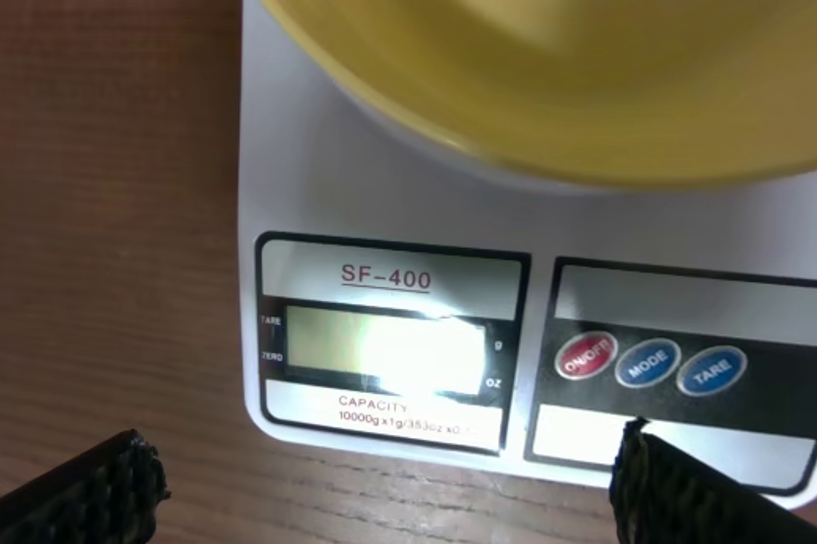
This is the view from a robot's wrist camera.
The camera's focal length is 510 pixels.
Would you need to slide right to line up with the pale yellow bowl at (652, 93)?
yes
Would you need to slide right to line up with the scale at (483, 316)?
yes
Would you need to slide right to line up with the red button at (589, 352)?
yes
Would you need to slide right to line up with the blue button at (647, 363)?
yes
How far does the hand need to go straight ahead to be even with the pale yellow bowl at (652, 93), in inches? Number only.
1.0
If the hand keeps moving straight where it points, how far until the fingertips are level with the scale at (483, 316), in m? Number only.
0.039
